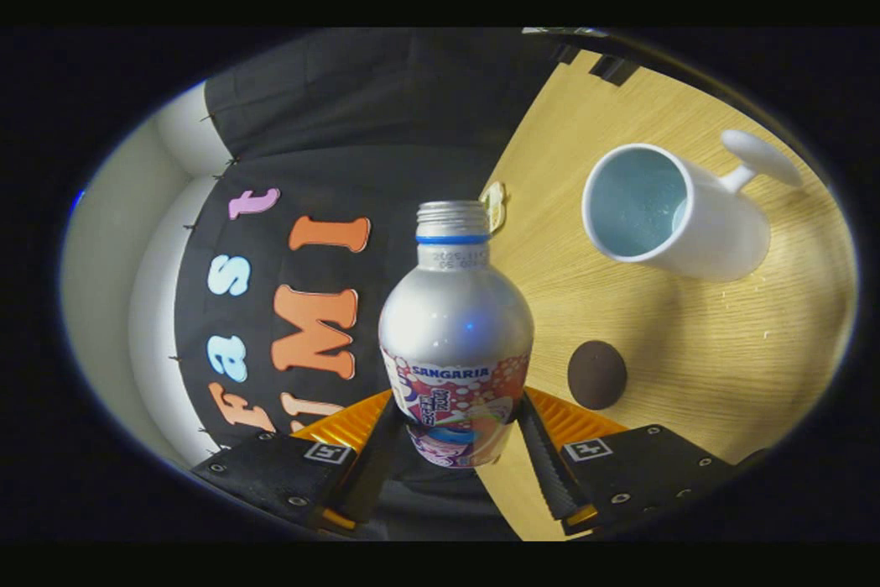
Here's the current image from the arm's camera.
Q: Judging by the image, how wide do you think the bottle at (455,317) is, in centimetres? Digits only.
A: 5.9
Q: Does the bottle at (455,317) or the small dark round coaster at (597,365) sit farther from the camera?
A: small dark round coaster
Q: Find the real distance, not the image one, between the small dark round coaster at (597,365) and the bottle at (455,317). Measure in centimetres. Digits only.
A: 18.4
